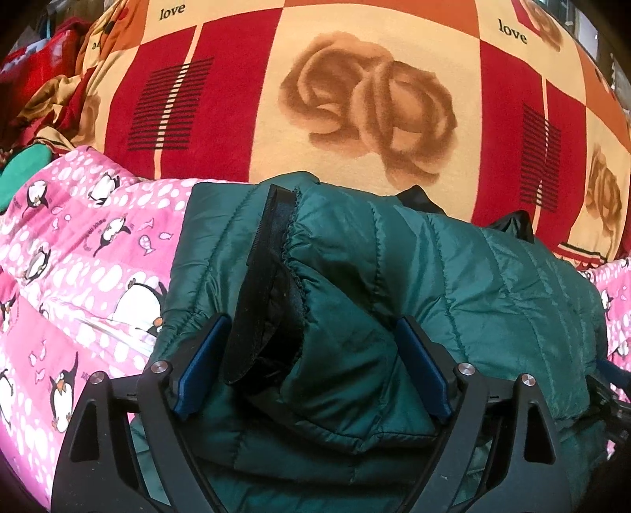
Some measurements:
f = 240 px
Question: How far is the point at (305, 123) from where the picture was taken? A rough figure will do.
Answer: roughly 230mm

Question: camera to the point at (164, 423) distance pls
A rough figure will do.
Answer: roughly 45mm

Question: Find the distance between the point at (304, 278) and the camera. A rough figure will do.
Answer: roughly 89mm

Question: What depth does the camera see the point at (350, 75) at? A rough figure will do.
Answer: roughly 208mm

Question: Is the point at (150, 251) or is the point at (333, 438) the farther one from the camera?
Answer: the point at (150, 251)

Question: Give me the depth of the point at (387, 360). A rough figure will do.
Answer: roughly 94mm

Question: Could you work out the distance between the point at (350, 75) and the point at (333, 438)? A rough figure will do.
Answer: roughly 300mm

